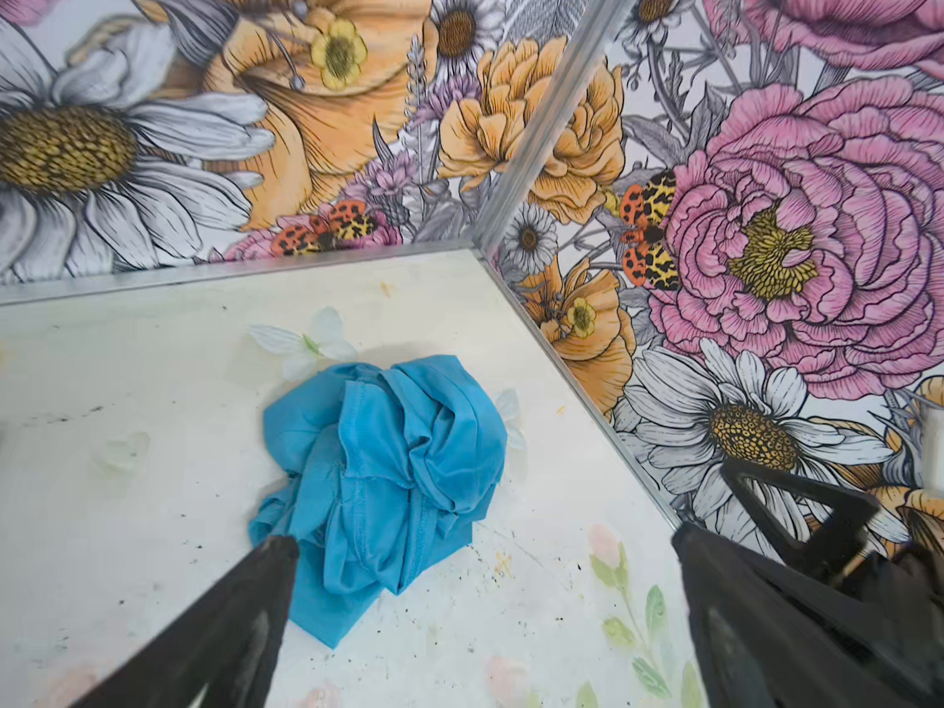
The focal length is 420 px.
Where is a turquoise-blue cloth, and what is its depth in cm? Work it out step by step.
Pixel: (386, 442)
Edges: (296, 387), (433, 564)
Apparent size = sqrt((433 - 296)^2 + (564 - 387)^2) = 224 px
True size ≈ 21.0 cm
Distance = focal length * true size / apparent size = 420 * 21.0 / 224 = 39.4 cm
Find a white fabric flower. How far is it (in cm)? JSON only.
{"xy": [46, 188], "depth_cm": 37.4}
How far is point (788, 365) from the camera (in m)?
0.514
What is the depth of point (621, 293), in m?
0.657
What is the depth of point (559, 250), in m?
0.728
